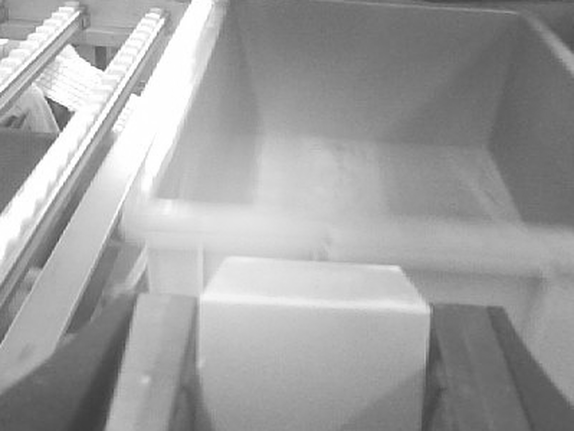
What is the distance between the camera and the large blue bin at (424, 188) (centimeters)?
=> Looking through the camera, the large blue bin at (424, 188) is about 74.0 cm away.
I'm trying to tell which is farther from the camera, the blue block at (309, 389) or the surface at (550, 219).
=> Looking at the blue block at (309, 389) and the surface at (550, 219), the one further back is the surface at (550, 219).
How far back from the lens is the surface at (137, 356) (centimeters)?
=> The picture puts the surface at (137, 356) at a depth of 9.6 cm.
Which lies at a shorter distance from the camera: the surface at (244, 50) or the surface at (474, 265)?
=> Looking at the surface at (244, 50) and the surface at (474, 265), the camera sits closer to the surface at (474, 265).
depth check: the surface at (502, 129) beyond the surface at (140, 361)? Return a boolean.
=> True
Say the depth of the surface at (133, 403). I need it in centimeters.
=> Relative to the camera, the surface at (133, 403) sits at a depth of 8.9 cm.
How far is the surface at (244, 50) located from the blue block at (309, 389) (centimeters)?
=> As the crow flies, the surface at (244, 50) to the blue block at (309, 389) is 70.7 cm.
